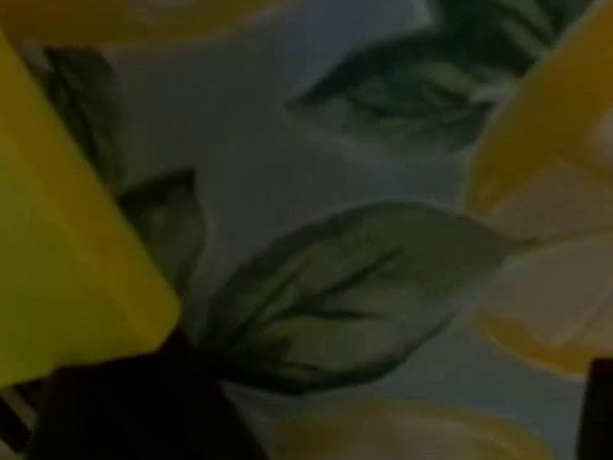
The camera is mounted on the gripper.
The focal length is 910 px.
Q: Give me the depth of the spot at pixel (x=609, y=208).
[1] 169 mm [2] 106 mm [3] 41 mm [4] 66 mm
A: 1
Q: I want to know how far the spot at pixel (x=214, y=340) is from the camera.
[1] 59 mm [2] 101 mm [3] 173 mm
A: 3
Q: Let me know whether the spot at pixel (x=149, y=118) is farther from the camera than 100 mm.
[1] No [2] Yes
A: 2
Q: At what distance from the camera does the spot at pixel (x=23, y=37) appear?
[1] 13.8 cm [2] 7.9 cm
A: 1
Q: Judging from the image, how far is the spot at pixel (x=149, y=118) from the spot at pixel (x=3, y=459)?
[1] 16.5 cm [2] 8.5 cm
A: 2
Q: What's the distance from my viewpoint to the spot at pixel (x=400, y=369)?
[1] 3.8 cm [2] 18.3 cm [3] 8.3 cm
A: 2
